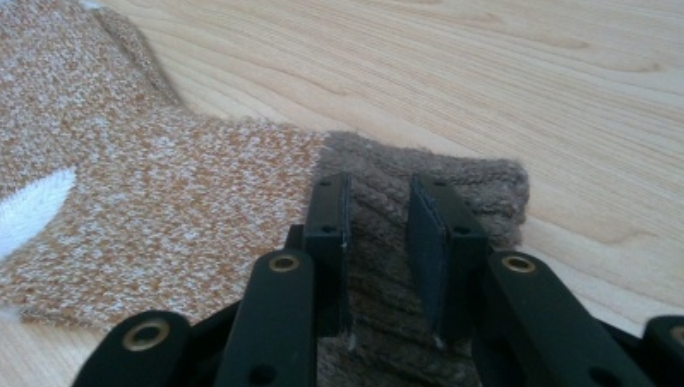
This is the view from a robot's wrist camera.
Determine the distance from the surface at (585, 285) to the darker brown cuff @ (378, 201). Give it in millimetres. 78 millimetres or so.
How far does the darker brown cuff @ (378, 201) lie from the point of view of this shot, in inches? Around 4.5 inches.
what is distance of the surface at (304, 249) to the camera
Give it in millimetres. It's 77 millimetres away.
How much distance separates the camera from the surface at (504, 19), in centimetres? 20.6 centimetres, roughly.
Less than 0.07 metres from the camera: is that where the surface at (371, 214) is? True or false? false
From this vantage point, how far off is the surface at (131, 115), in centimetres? Estimated at 16.4 centimetres.
